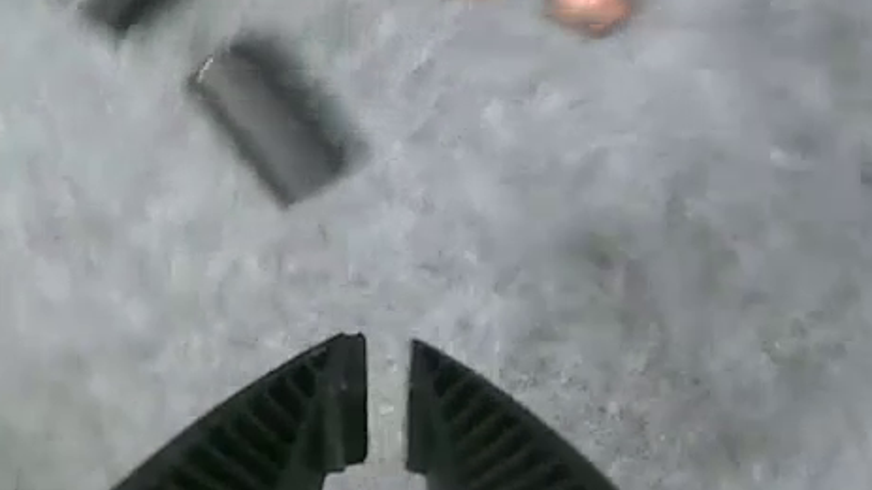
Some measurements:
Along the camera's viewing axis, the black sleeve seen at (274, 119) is nineteen centimetres out.
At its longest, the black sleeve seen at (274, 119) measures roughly four centimetres.
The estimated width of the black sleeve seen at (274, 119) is two centimetres.
